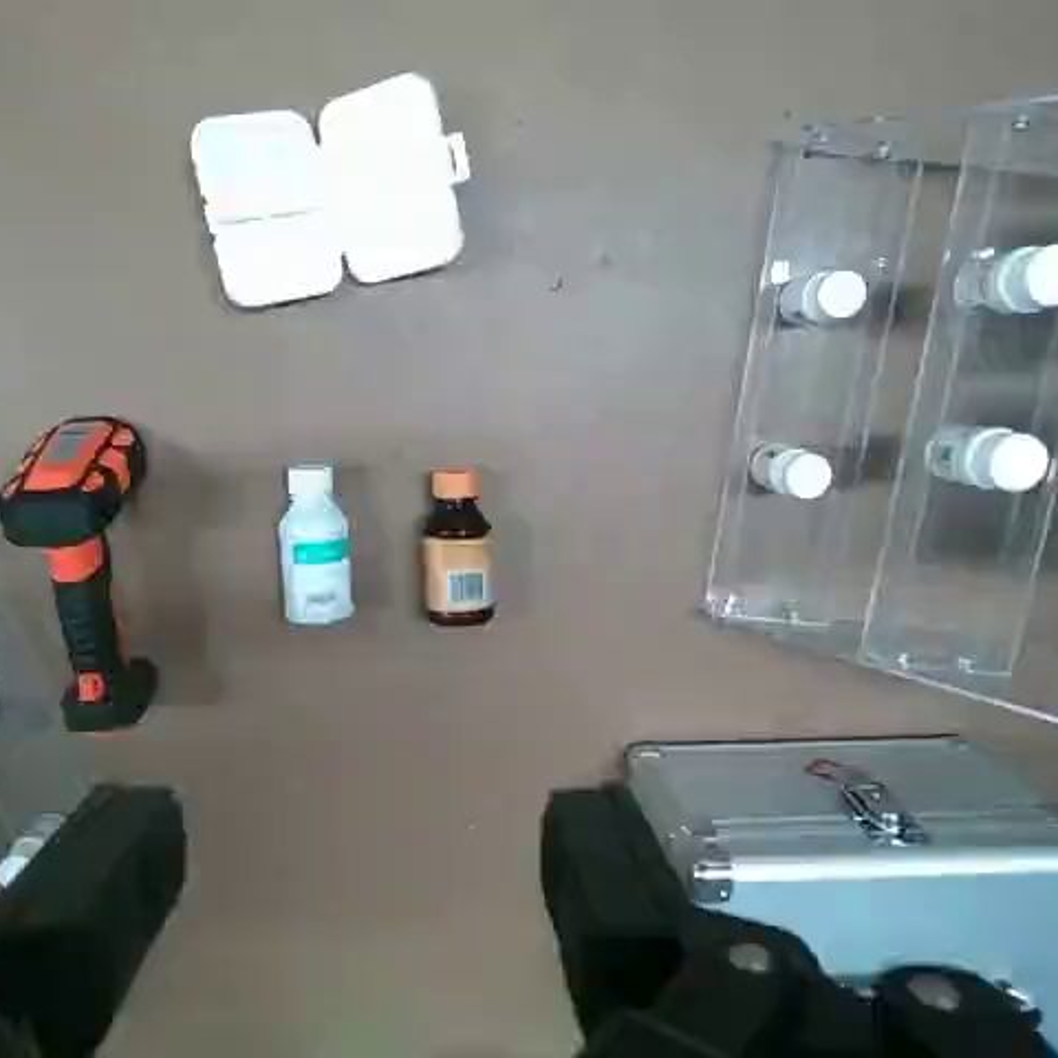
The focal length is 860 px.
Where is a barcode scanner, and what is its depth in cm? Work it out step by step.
Location: (80, 563)
Opposite edges: (69, 418), (82, 731)
Size in pixels = √((82 - 69)² + (731 - 418)²) = 313 px
True size ≈ 20.0 cm
Distance = focal length × true size / size in pixels = 860 × 20.0 / 313 = 55.0 cm
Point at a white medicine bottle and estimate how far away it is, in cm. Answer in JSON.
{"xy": [311, 545], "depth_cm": 54.1}
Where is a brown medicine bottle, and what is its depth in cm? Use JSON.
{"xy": [457, 549], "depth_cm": 54.3}
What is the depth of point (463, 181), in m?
0.54
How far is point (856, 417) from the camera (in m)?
0.56
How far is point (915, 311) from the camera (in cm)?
54.9
